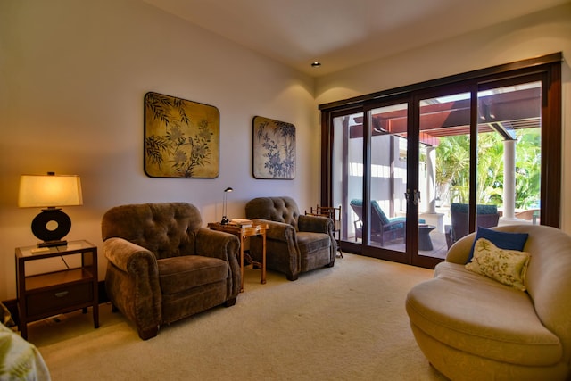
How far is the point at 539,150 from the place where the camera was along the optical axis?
3.19 meters

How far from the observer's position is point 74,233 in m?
2.61

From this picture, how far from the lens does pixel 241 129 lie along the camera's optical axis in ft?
13.1

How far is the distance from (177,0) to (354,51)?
2.40 meters

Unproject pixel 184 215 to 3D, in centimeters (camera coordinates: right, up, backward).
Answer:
(-104, -26, -294)

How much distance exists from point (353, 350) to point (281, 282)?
1.47 m

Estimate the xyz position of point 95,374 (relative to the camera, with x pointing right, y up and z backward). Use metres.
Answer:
(-1.16, -1.12, -1.74)

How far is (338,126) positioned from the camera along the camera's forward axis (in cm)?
505

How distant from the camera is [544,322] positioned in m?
1.46

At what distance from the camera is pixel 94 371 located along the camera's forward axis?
1768 mm

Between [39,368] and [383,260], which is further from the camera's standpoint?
[383,260]

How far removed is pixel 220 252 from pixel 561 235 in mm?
2640

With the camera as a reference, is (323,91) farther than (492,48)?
Yes

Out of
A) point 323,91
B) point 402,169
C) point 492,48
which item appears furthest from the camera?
point 323,91

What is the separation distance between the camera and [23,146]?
7.74 feet

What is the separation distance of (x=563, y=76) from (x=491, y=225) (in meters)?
1.75

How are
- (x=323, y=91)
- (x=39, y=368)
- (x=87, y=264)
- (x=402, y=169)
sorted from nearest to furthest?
(x=39, y=368) → (x=87, y=264) → (x=402, y=169) → (x=323, y=91)

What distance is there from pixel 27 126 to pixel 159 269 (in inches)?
63.9

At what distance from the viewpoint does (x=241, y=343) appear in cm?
209

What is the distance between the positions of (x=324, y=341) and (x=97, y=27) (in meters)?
3.41

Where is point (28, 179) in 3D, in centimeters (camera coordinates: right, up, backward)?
(-189, 8, -210)

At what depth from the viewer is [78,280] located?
2205mm
